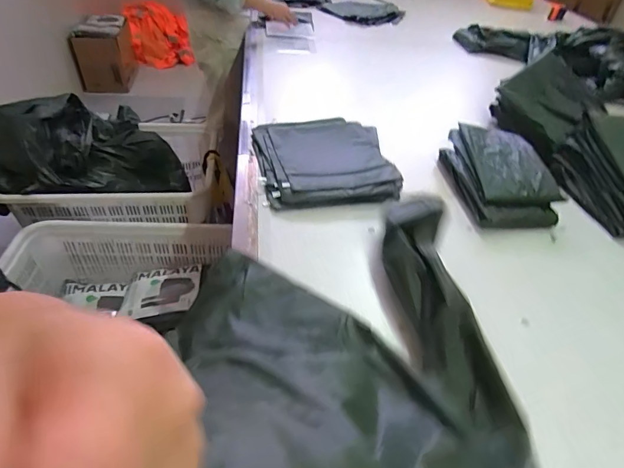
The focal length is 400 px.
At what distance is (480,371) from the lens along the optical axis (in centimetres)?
53.0

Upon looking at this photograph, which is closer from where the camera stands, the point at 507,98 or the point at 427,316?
the point at 427,316

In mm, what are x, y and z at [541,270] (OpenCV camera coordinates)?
(448, 72, 781)

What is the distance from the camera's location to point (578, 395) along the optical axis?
0.582 m

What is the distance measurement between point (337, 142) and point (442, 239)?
416 millimetres

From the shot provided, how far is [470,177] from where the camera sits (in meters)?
0.924

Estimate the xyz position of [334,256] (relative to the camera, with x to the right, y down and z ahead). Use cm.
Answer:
(4.5, 4.6, 81.4)

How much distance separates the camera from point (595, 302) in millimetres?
733

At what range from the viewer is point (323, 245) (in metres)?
0.825

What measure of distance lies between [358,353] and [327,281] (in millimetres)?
267

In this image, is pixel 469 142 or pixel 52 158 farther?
pixel 52 158

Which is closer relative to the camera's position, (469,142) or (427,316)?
(427,316)

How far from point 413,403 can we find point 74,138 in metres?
1.574

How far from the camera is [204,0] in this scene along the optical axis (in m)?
1.562

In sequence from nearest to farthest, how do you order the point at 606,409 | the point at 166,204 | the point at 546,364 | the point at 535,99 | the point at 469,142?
the point at 606,409 < the point at 546,364 < the point at 469,142 < the point at 535,99 < the point at 166,204

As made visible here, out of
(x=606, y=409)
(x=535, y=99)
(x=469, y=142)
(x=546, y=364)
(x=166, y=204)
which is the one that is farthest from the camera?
(x=166, y=204)

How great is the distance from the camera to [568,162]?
100.8 cm

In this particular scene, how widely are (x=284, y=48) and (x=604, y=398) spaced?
1.591 m

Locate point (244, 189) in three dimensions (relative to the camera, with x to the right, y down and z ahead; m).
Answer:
(-0.156, -0.103, 0.920)

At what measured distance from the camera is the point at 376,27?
6.497ft

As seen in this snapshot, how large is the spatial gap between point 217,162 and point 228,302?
1183mm

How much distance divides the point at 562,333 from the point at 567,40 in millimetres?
1623

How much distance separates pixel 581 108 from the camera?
3.511ft
